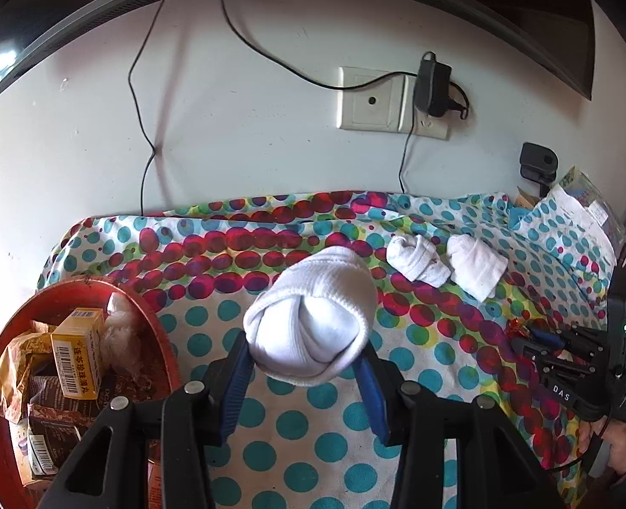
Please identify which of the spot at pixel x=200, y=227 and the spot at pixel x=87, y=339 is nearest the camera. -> spot at pixel x=87, y=339
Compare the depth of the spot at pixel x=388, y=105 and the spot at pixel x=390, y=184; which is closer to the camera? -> spot at pixel x=388, y=105
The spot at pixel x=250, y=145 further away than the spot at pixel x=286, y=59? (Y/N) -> Y
